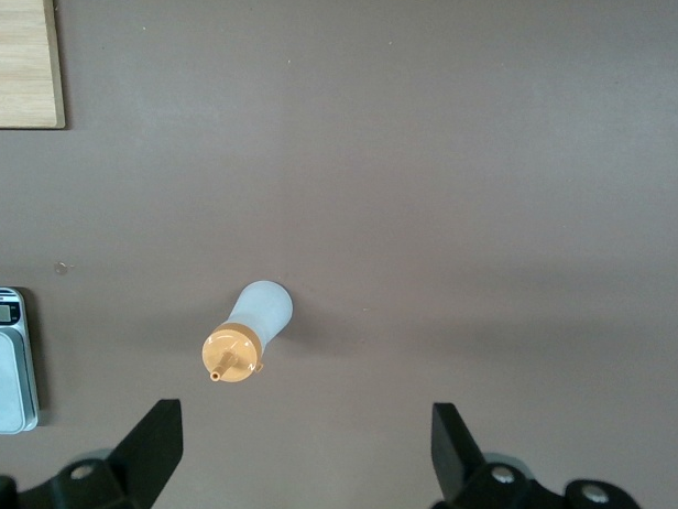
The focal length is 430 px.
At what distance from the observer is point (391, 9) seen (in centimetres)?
47.8

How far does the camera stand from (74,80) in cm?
51.0

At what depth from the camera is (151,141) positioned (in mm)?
519

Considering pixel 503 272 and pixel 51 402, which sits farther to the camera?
pixel 51 402

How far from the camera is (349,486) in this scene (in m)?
0.596

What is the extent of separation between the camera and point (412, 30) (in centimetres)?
48.1

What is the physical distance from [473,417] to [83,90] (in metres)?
0.645

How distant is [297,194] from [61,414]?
46.3 cm

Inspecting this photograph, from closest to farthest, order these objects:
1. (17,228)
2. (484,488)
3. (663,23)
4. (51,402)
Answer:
(484,488)
(663,23)
(17,228)
(51,402)

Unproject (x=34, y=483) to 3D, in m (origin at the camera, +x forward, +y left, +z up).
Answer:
(0.619, 0.448, -0.336)

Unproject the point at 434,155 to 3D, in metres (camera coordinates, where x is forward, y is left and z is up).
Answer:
(0.506, -0.113, 0.117)

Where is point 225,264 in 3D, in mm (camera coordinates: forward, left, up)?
(544, 145, -13)

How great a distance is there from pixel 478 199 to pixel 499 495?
453mm

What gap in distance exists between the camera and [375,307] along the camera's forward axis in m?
0.545

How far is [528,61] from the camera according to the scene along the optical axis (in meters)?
0.482

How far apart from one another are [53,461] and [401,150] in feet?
2.151

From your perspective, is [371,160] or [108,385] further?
[108,385]

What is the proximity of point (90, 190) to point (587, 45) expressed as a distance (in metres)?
0.615

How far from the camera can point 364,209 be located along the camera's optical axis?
0.522 metres

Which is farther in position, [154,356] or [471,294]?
[154,356]

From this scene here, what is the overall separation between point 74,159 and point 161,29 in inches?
7.58

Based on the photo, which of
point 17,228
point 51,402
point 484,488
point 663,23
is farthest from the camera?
point 51,402

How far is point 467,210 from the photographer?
516 mm
